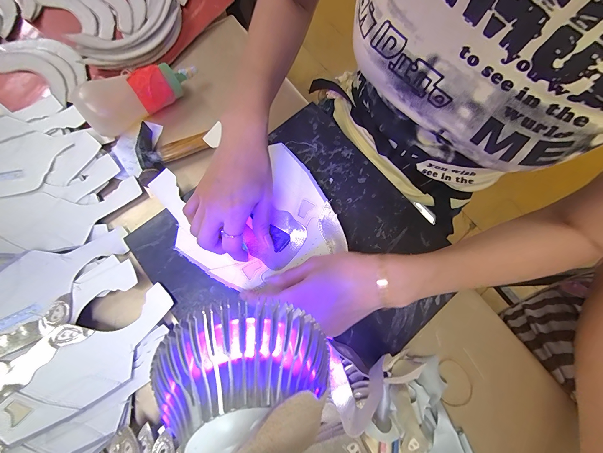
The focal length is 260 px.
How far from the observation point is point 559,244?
9.39 inches

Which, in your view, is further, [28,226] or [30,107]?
[30,107]

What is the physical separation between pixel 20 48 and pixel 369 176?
558mm

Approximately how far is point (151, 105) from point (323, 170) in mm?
252

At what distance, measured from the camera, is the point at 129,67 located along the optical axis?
392 millimetres

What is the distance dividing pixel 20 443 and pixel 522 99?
1.674 feet

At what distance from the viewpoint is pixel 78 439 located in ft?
0.875

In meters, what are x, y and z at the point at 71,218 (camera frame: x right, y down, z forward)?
(-0.291, -0.010, 0.334)

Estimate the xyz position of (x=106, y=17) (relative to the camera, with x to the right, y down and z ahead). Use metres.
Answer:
(-0.314, -0.336, 0.425)

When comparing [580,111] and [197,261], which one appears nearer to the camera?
[580,111]

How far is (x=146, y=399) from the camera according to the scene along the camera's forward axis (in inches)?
11.77

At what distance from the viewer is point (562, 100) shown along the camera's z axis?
0.163 meters

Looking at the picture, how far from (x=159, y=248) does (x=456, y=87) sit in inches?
13.26

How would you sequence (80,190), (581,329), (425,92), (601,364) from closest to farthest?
(425,92) → (601,364) → (581,329) → (80,190)

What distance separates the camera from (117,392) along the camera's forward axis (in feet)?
0.937

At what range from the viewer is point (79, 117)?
372mm

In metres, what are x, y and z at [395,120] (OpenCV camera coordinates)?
(0.113, -0.127, 0.318)

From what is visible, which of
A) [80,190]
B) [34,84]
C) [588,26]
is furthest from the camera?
[34,84]

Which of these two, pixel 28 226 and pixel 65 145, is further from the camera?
pixel 65 145

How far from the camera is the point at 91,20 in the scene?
420mm

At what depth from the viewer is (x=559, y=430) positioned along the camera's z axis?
0.298 m

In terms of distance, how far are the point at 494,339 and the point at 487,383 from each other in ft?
0.164

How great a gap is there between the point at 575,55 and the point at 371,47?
0.435 ft
